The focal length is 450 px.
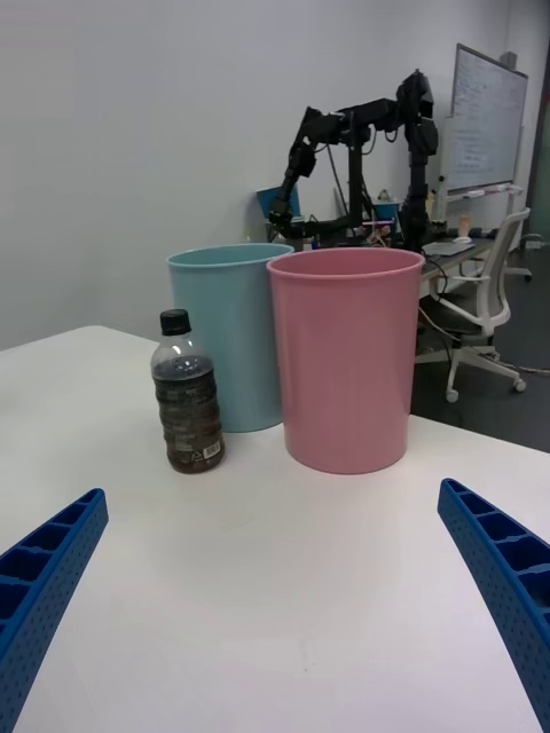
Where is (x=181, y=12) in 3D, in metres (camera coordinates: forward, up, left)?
(1.666, 1.344, 0.333)

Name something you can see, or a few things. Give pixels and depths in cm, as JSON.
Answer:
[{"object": "bottle", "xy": [188, 392], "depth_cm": 47.6}]

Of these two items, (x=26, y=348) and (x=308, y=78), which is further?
(x=308, y=78)

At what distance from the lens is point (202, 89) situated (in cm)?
180.7

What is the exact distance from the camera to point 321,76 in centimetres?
232.5

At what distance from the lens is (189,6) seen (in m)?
1.686

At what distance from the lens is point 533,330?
3219 millimetres

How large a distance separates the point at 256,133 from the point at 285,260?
1.831 metres

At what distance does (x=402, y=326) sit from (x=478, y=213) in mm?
4201

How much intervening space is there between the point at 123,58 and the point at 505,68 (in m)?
3.440

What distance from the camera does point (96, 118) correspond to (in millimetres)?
1518

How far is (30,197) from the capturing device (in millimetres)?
1415

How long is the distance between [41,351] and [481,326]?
2016 millimetres

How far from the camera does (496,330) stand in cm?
327.9

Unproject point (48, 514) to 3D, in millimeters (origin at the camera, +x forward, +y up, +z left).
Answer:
(465, -151, 231)

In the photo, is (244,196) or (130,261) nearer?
(130,261)

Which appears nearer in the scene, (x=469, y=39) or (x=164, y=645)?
(x=164, y=645)

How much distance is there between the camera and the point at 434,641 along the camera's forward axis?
1.028 feet
